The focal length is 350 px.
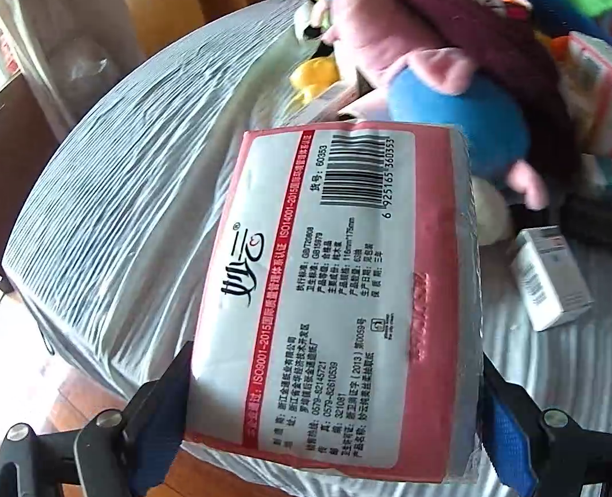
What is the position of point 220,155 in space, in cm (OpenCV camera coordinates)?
(-8.2, -8.9, 32.6)

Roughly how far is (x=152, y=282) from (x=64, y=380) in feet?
3.816

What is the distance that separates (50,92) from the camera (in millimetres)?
952

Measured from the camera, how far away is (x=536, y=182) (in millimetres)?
189

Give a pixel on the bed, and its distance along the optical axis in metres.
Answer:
[113,231], 0.299 metres

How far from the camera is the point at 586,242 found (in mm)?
204

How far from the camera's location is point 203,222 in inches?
10.99

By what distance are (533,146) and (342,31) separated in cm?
16.1

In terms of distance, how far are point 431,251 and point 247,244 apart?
5.4 centimetres

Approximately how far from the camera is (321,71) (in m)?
0.322

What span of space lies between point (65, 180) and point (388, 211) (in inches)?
17.60

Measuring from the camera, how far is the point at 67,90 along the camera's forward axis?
985 millimetres

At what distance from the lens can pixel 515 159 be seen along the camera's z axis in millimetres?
194

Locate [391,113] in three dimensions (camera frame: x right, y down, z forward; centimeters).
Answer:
(6.1, -9.8, 23.9)

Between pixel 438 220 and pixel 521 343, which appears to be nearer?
pixel 438 220

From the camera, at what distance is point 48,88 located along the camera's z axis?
941mm

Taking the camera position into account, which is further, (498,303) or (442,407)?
(498,303)

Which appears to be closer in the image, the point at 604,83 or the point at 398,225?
the point at 398,225
